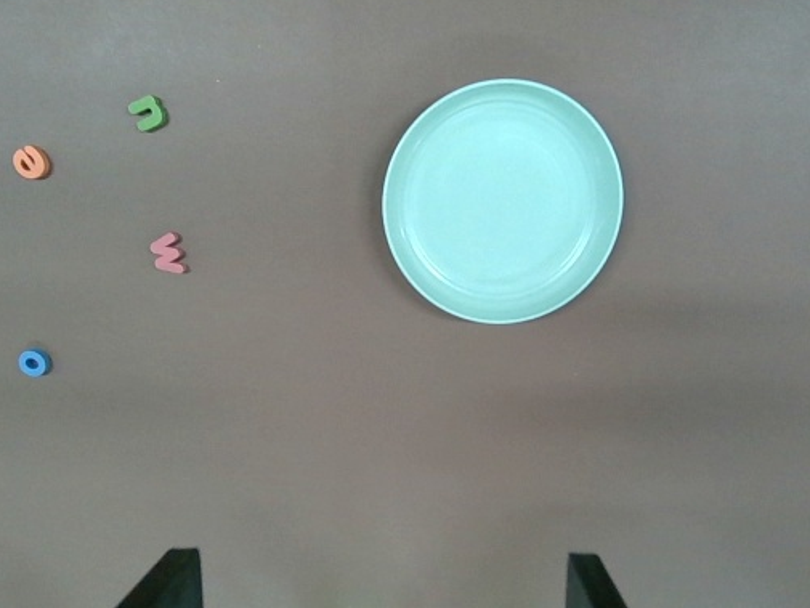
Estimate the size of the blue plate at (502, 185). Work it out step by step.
Real size ≈ 19.8 cm
Edge pixels: (502, 81), (502, 323)
Size in pixels = 323 − 81 = 242 px
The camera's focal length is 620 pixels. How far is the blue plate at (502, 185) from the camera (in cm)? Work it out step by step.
Depth = focal length × real size ÷ size in pixels = 620 × 19.8 ÷ 242 = 50.7 cm
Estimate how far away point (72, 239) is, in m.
0.544
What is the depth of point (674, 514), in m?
0.627
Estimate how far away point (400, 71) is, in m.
0.504
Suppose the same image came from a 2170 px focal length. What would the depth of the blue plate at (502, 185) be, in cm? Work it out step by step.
Depth = focal length × real size ÷ size in pixels = 2170 × 19.8 ÷ 242 = 177.5 cm
